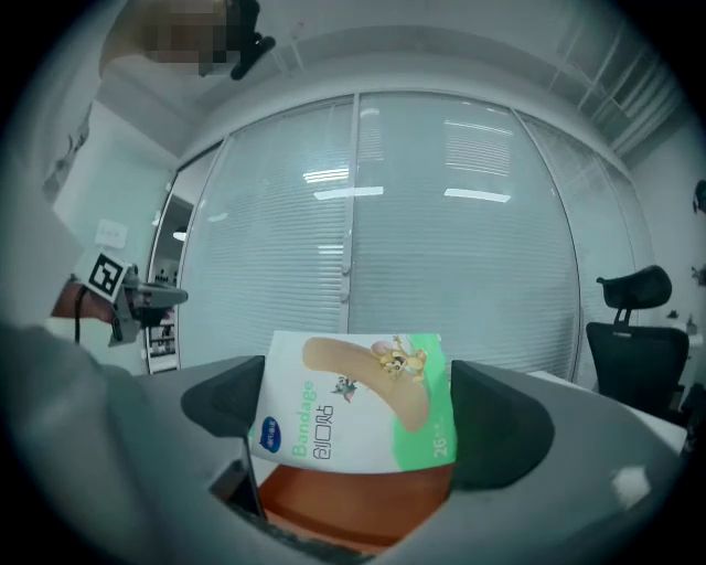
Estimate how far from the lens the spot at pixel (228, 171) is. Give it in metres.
Close to 0.872m.

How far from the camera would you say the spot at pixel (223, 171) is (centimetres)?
It's about 89.0cm away.

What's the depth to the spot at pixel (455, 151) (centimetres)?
Estimated at 56.5cm.

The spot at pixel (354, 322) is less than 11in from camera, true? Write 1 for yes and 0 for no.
0

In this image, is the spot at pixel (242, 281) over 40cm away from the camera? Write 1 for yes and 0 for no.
1

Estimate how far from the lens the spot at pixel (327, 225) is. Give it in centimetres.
The depth is 64.1cm.

